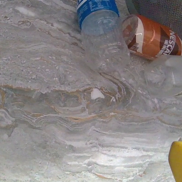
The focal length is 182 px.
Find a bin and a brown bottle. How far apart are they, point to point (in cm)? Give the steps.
Bin: at (179, 1), depth ≈ 28.4 cm
Brown bottle: at (151, 38), depth ≈ 27.3 cm
Difference across the image ≈ 7.9 cm
Depth difference = 28.4 - 27.3 = 1.1 cm
Straight-line distance = √(difference across the image² + depth difference²) = √(7.9² + 1.1²) = 8.0 cm
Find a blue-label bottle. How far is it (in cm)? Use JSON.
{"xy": [98, 12], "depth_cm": 26.1}
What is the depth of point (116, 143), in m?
0.25
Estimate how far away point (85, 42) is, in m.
0.27
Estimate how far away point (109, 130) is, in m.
0.26
